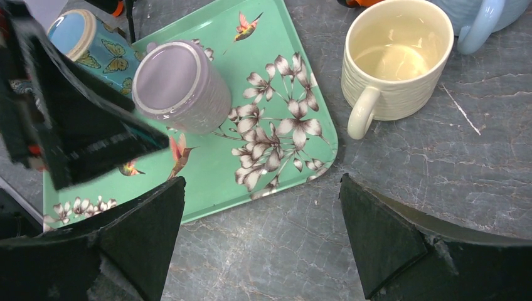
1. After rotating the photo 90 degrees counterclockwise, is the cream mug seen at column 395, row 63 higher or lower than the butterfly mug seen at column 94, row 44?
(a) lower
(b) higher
(b)
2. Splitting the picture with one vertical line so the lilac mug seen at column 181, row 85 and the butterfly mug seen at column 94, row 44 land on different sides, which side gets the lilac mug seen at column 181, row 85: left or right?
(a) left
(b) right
(b)
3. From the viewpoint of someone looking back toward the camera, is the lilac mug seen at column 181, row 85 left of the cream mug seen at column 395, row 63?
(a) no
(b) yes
(a)
